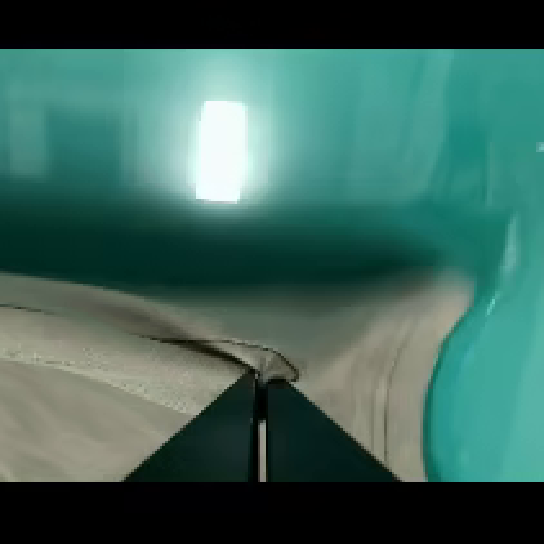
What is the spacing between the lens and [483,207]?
12.43 inches

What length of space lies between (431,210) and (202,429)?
0.23 meters

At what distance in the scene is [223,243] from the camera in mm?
315

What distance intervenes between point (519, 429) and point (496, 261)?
93mm

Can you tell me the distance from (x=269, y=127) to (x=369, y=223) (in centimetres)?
7.2

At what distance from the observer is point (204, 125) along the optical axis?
1.026 feet

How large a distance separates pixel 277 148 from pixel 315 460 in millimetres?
226

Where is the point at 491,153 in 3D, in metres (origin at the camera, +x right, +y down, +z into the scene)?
(0.110, -0.059, 0.309)

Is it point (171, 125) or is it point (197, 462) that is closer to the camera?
point (197, 462)

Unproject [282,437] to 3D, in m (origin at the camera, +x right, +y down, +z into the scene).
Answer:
(0.002, 0.035, 0.123)

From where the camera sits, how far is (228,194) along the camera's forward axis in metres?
0.31

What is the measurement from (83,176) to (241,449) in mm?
233

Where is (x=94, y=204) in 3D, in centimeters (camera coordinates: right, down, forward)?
(-9.6, -3.6, 31.5)

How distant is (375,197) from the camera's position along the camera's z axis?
313 mm

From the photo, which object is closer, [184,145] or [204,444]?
[204,444]

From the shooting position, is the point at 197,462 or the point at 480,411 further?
the point at 480,411

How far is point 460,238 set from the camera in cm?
32.0

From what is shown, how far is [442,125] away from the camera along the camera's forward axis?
0.31 metres

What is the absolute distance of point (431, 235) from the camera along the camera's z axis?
319 millimetres

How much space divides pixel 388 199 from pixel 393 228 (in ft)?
0.05

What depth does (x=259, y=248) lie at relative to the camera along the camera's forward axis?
31.4 cm
